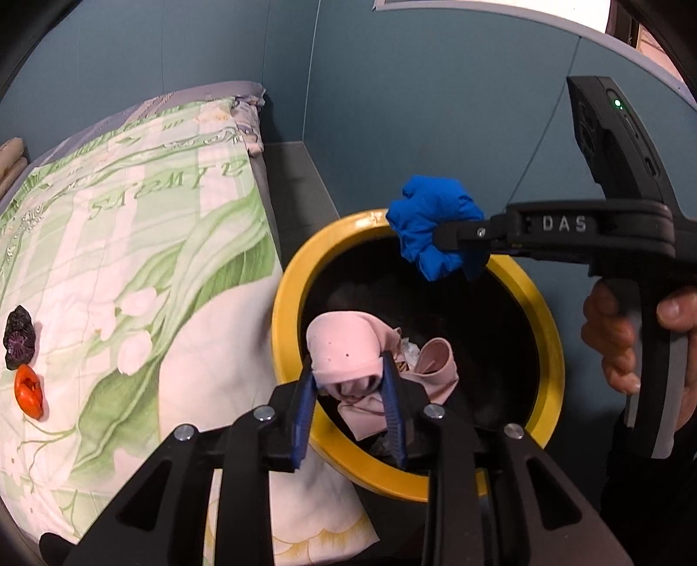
Compute the depth of the yellow-rimmed bin near (540, 305) in camera coordinates.
Options: 0.142 m | 0.233 m
0.233 m
Depth reading at the pink wad near (348, 348)?
Options: 0.103 m | 0.065 m
0.103 m
From this vantage point, how far off is point (524, 293)?
Options: 0.174 m | 0.246 m | 0.087 m | 0.123 m
0.246 m
Depth reading at point (309, 109)?
Options: 3.308 m | 0.808 m | 2.068 m | 1.293 m
1.293 m
Identify the one closer to the camera: point (319, 160) or point (353, 500).
Options: point (353, 500) | point (319, 160)
point (353, 500)
